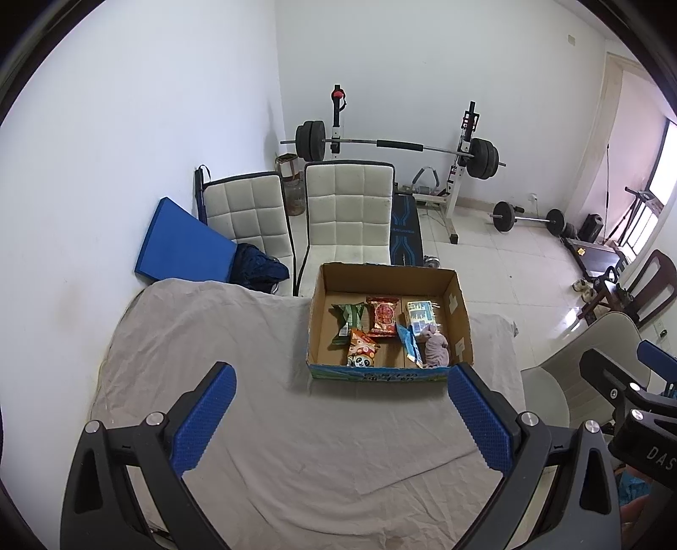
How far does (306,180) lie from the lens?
1.061m

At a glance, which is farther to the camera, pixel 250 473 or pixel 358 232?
pixel 358 232

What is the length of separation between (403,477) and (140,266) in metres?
0.934

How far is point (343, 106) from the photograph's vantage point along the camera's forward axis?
5.057 feet

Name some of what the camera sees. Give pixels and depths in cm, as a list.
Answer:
- open cardboard box (463, 322): 53.5 cm
- orange panda packet (362, 351): 54.1 cm
- red packet (384, 315): 62.4 cm
- blue packet (408, 345): 48.5 cm
- white-blue pack (421, 315): 59.0 cm
- pinkish soft toy (436, 349): 52.4 cm

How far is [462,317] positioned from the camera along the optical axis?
1.776ft

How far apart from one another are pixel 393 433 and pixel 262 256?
3.087 feet

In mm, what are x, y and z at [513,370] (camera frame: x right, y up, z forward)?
(454, -211, 543)

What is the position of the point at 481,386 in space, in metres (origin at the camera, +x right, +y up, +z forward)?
(0.057, -0.039, 0.088)

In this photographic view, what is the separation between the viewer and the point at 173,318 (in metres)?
0.636

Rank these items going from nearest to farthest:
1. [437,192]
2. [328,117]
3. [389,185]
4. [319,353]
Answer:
[319,353]
[389,185]
[328,117]
[437,192]

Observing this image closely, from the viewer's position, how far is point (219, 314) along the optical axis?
2.149ft

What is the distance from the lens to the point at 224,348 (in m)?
0.595

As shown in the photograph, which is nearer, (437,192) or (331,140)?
(331,140)

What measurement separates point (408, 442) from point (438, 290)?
0.391 m

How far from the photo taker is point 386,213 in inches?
45.32

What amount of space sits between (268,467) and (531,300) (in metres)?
1.977

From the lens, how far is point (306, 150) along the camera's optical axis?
1.600 m
